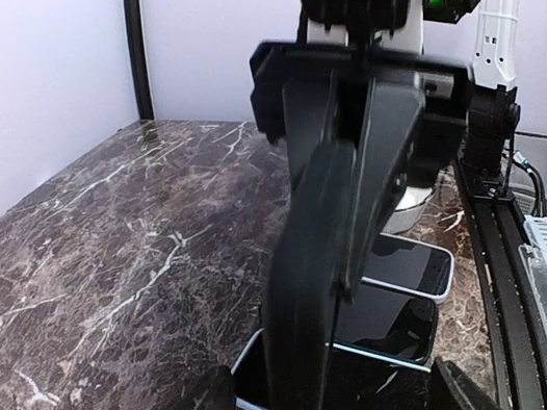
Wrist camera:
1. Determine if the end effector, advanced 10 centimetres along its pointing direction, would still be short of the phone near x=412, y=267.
yep
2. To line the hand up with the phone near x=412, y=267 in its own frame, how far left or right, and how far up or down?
right 8.3 centimetres, down 11.8 centimetres
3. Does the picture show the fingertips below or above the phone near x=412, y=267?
below
